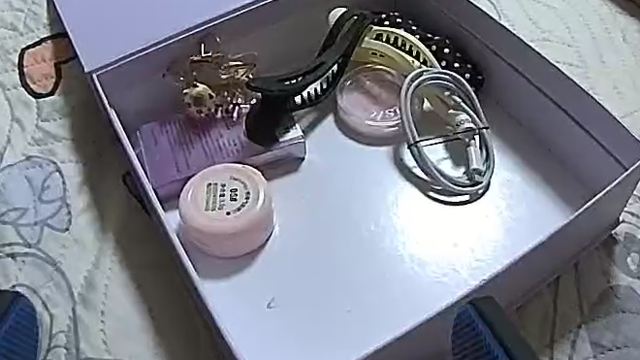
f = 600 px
Q1. At a 2.3 centimetres opening, is the round compact at (223, 205) too wide for the gripper fingers? (yes/no)
A1. yes

Q2. Determine whether the round compact at (223, 205) must move left or right to become horizontally centred in the image.
A2. right

